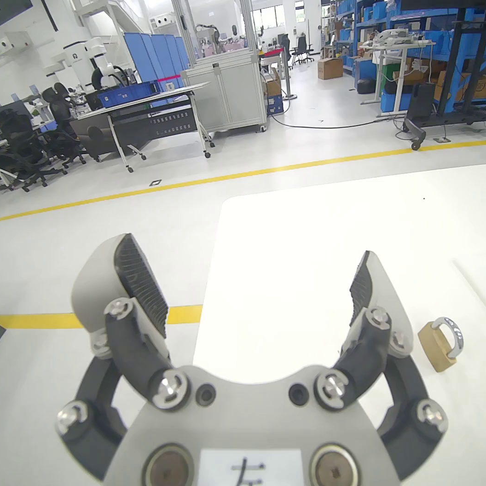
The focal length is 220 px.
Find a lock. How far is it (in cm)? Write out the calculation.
Position in the image: (439, 345)
Edge pixels: (432, 321), (454, 364)
Apparent size = √((454 − 432)² + (364 − 321)²) = 48 px
Actual size ≈ 4.4 cm
Depth = focal length × actual size ÷ apparent size = 220 × 4.4 ÷ 48 = 20.2 cm
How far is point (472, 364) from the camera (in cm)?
22.2
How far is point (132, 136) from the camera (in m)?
2.547
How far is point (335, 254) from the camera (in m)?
0.359
